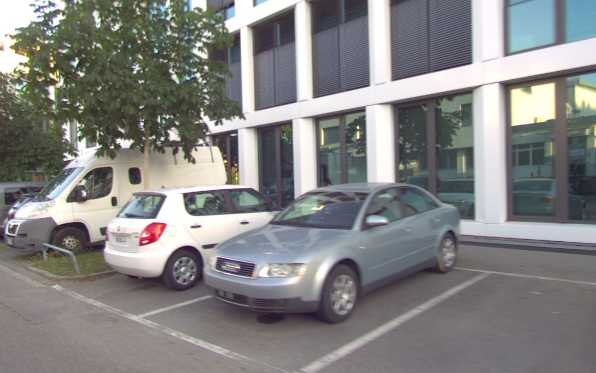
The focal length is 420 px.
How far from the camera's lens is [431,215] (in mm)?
6204

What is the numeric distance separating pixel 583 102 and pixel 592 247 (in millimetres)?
2699

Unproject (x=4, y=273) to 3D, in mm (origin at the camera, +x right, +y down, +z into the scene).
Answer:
(-5681, 1623, 7937)

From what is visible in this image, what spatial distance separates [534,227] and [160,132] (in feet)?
25.8

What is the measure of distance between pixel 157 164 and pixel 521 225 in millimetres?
8445

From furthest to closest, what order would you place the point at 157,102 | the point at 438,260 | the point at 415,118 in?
1. the point at 415,118
2. the point at 157,102
3. the point at 438,260

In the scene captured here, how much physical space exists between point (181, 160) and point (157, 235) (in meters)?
5.66

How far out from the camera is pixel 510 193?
933 cm

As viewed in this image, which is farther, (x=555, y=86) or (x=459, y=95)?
(x=459, y=95)

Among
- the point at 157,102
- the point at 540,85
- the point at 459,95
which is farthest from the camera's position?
the point at 459,95

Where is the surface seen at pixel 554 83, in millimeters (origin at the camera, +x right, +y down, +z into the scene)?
(5099, -1996, 8715)

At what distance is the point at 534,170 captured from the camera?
29.6 ft

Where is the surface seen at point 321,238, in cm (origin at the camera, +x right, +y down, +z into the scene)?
(25, 55, 468)

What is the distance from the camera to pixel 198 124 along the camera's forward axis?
8.67 m

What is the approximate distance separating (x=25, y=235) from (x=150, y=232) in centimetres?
466

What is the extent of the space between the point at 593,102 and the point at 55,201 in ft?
36.2

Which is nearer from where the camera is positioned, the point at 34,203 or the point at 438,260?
the point at 438,260

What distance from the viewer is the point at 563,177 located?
8.66 meters

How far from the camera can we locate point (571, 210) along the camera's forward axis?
862 cm

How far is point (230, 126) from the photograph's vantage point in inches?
600

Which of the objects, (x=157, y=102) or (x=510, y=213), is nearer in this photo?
(x=157, y=102)

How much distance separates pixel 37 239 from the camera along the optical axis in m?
8.69

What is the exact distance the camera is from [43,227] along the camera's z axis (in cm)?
875
